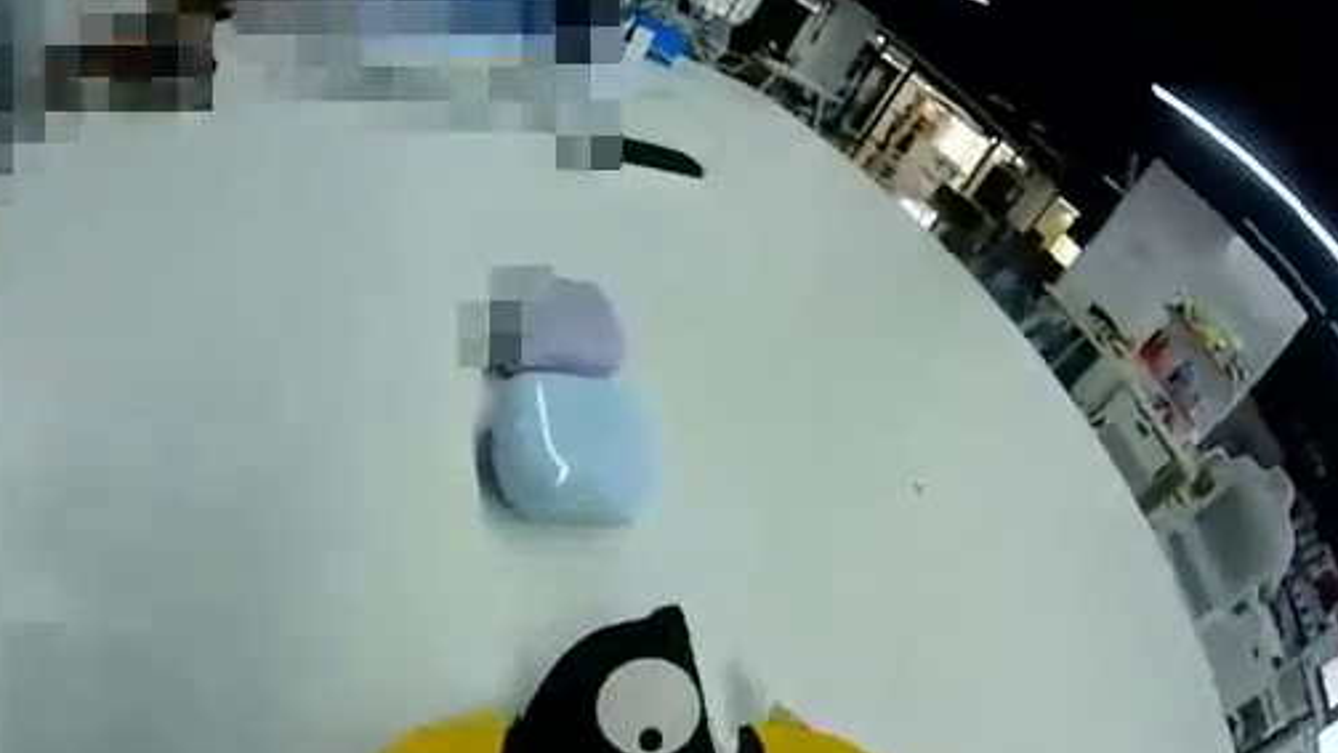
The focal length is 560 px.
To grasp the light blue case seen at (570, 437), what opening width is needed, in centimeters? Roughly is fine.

5

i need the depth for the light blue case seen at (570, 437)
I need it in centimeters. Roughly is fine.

16

